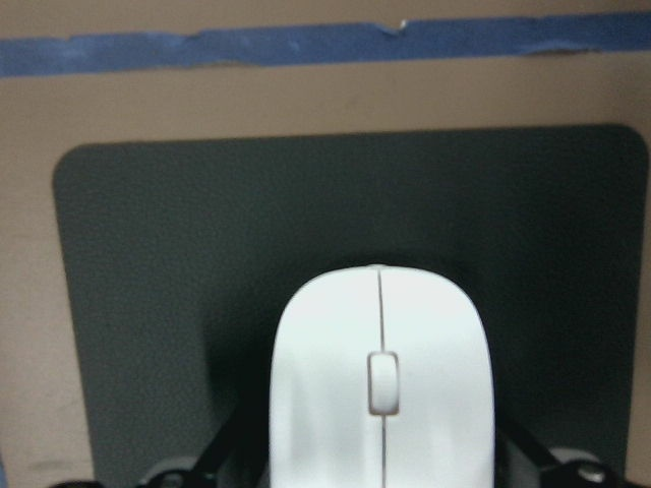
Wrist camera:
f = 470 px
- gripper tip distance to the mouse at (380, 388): 2 in
